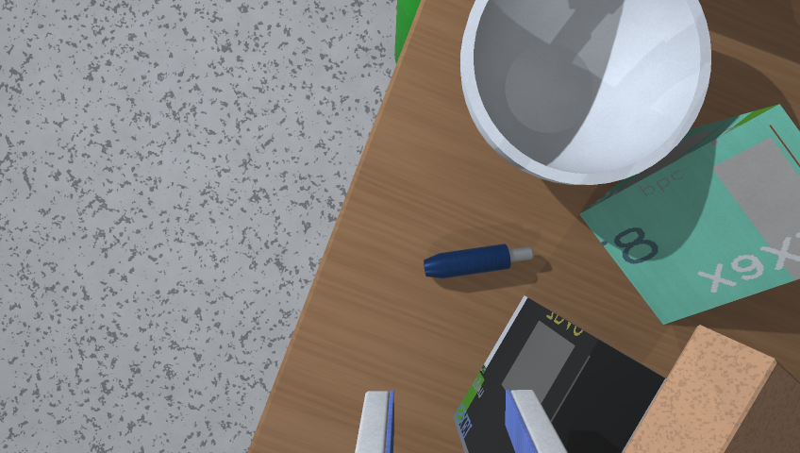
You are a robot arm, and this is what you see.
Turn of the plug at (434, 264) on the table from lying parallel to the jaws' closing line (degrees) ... 7
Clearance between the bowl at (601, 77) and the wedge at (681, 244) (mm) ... 12
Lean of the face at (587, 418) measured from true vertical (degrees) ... 90
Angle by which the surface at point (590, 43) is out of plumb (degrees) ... 49
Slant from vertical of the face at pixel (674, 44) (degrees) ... 15
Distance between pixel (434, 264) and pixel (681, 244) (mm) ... 101
